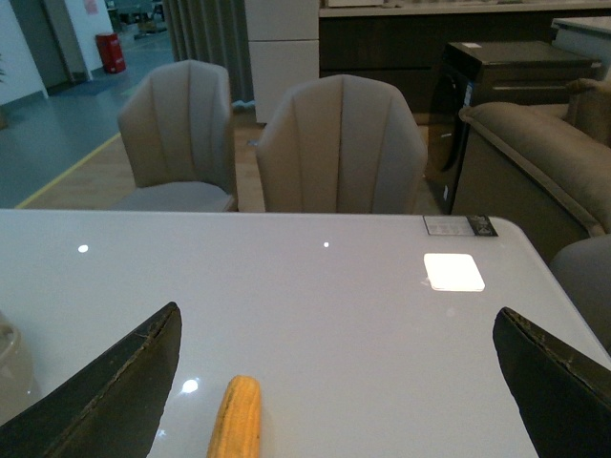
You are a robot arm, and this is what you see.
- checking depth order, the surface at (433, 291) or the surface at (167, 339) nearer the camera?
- The surface at (167, 339)
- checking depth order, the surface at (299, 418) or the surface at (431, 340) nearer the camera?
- The surface at (299, 418)
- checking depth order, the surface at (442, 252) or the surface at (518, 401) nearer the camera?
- The surface at (518, 401)
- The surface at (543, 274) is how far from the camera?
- 65.7 cm
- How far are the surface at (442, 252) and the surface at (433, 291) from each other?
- 11.5 cm
